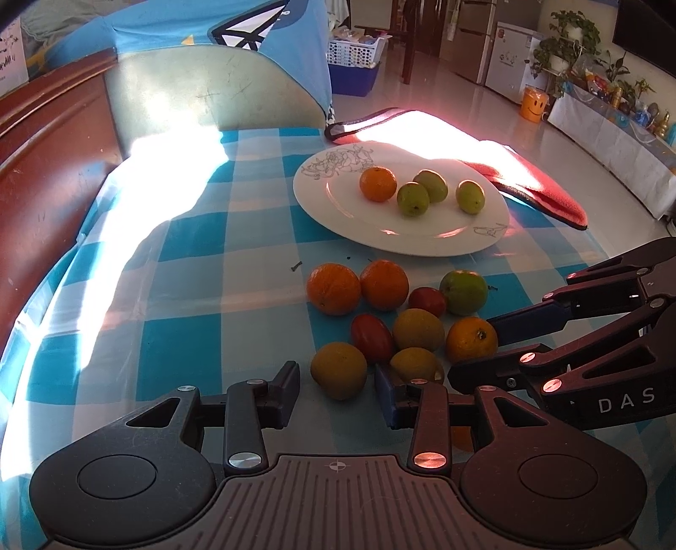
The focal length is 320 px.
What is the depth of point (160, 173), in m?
0.318
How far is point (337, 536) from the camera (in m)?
0.040
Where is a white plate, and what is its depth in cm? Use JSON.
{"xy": [347, 207], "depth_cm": 26.3}
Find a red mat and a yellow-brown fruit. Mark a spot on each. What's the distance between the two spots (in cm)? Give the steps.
Red mat: at (537, 186), depth ≈ 29.4 cm
Yellow-brown fruit: at (339, 370), depth ≈ 15.0 cm
Difference across the image ≈ 27.5 cm
Depth difference = 29.4 - 15.0 = 14.4 cm
Straight-line distance = √(difference across the image² + depth difference²) = √(27.5² + 14.4²) = 31.0 cm
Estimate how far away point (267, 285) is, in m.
0.210
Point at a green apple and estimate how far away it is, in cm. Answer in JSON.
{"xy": [464, 292], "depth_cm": 18.6}
